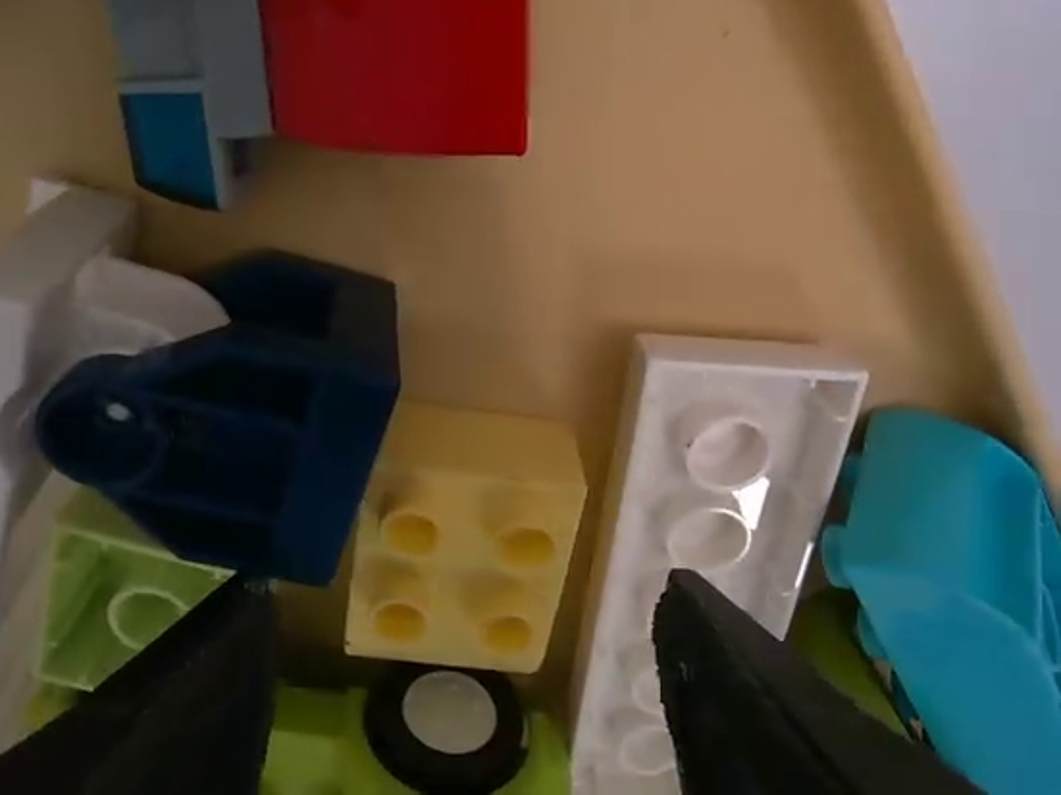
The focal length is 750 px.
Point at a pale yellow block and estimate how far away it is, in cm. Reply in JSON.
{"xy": [465, 536], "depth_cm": 11.1}
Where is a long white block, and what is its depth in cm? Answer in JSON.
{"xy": [705, 536], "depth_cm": 12.3}
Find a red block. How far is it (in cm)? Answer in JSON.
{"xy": [397, 16], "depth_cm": 7.7}
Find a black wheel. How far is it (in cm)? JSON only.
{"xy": [445, 726], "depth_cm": 13.1}
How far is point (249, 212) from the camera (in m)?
0.111
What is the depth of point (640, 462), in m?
0.119
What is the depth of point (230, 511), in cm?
8.9
